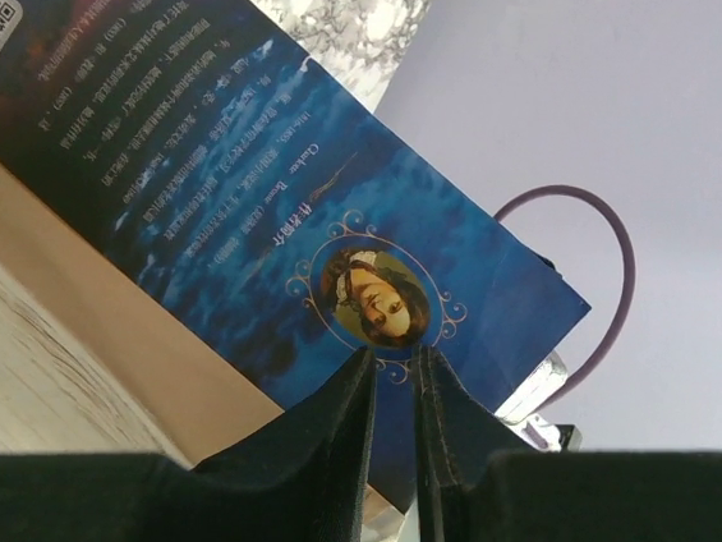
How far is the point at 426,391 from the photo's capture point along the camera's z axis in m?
0.10

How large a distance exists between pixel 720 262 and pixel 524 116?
323 millimetres

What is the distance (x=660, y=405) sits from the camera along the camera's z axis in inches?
31.61

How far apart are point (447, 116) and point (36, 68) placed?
65.7 centimetres

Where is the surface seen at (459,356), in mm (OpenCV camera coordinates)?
(26, 22, 141)

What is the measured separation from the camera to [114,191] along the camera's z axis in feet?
0.48

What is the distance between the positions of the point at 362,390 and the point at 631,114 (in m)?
0.68

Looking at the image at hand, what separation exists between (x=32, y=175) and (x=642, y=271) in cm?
75.0

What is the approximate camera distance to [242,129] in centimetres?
14.6

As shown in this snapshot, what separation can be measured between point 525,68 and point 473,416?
2.254ft

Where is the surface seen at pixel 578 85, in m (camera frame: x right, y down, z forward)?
(0.272, -0.233, 0.671)

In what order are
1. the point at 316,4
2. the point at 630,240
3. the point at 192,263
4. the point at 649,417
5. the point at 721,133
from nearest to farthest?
the point at 192,263, the point at 316,4, the point at 721,133, the point at 630,240, the point at 649,417

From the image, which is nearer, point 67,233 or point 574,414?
point 67,233

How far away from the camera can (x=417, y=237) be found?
0.14 meters

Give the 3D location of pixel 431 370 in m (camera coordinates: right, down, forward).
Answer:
(0.015, 0.021, 0.118)

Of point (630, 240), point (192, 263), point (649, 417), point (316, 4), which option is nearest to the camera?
point (192, 263)

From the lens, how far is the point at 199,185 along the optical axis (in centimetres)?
14.7

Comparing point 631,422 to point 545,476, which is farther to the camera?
point 631,422

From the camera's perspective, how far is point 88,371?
0.474 feet

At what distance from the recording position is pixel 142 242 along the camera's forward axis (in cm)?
14.9

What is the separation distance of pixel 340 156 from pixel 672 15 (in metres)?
0.64

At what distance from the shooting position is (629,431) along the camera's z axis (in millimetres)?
843
